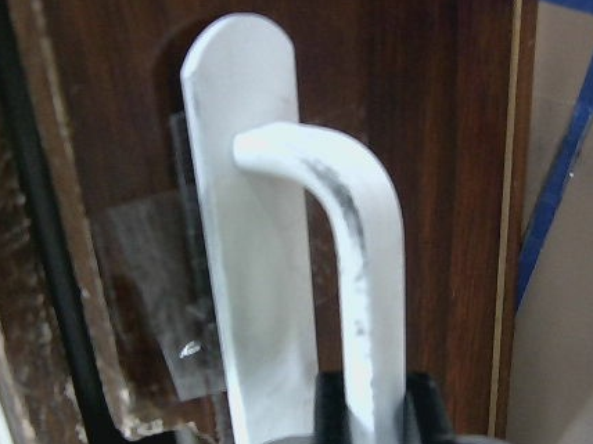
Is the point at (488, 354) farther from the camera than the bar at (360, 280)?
Yep
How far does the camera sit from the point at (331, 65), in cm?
Looking through the camera, the point at (331, 65) is about 16.3 centimetres away.
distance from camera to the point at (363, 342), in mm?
From where the picture was taken, the point at (363, 342) is about 125 millimetres away.
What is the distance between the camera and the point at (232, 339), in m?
The distance between the lens and the point at (232, 339) is 0.141 metres.
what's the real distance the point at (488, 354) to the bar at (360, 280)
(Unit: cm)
The Euclidean distance from the point at (488, 354) to the bar at (360, 280) measures 17.6 centimetres.
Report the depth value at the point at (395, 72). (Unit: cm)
Relative to the camera, the point at (395, 72) sits at a depth of 18.9 centimetres.
